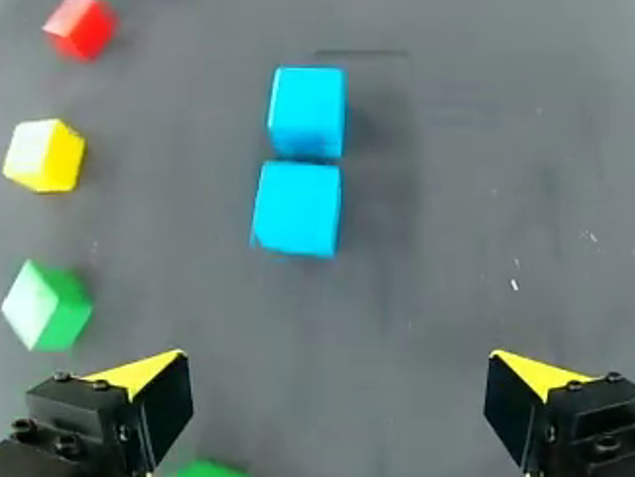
Prompt: From the camera, which is not to the right of the other, the blue cube seen at 298,193 or the red cube seen at 78,28?
1) the blue cube
2) the red cube
Response: 2)

Prompt: Of the two upright gridlines in a rule-of-thirds overlay, which one, left or right, is more distant from the yellow cube seen at 43,150?
1) right
2) left
Response: 1)

Prompt: If the picture were reflected across its vertical centre line, is the red cube seen at 78,28 then to the right or left of the blue cube seen at 298,193?
1) left
2) right
Response: 2)

Prompt: Suppose the robot wants the yellow cube seen at 43,150 to leave its view as fast as possible. Should it rotate the camera left or right?
1) right
2) left
Response: 1)

Prompt: Suppose the image is mirrored top-to-bottom; is the red cube seen at 78,28 then positioned higher in it than the blue cube seen at 298,193?
1) yes
2) no
Response: 2)

